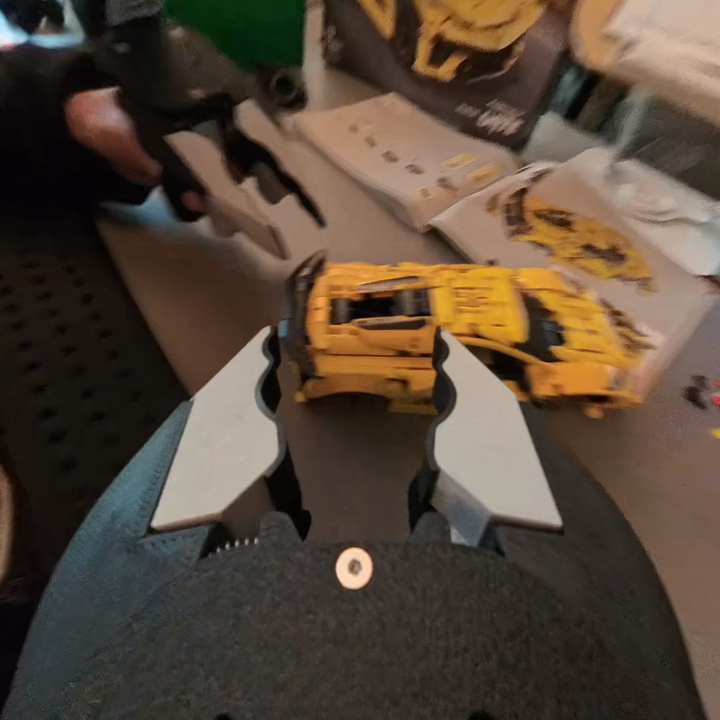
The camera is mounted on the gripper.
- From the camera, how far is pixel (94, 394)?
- 20.7 cm or so.
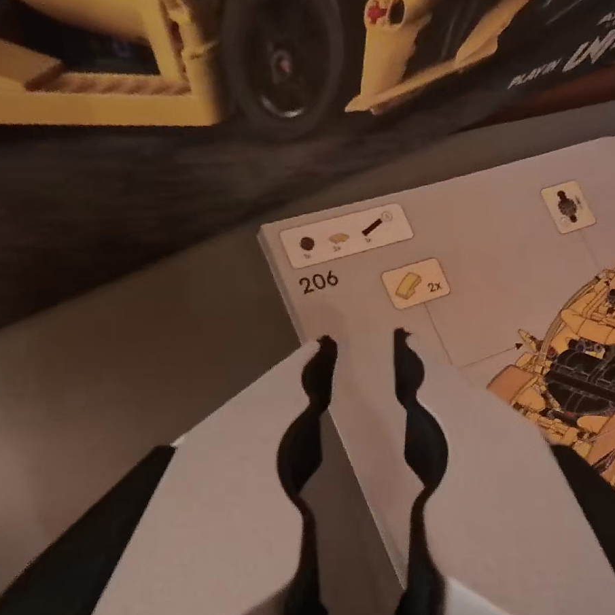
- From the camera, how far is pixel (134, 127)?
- 15.5 cm or so.
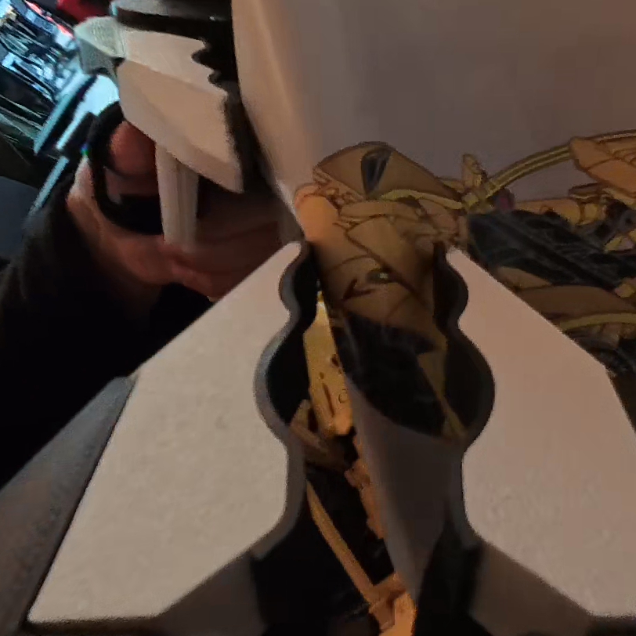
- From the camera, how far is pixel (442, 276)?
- 12.6 cm or so.
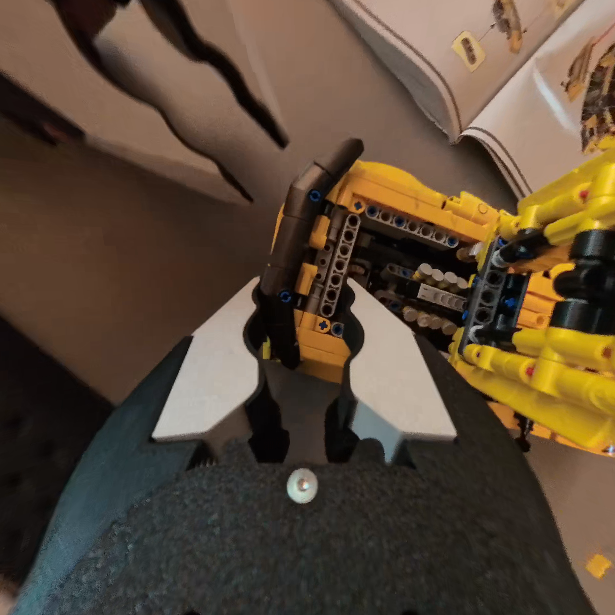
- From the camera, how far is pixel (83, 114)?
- 8.5 cm or so.
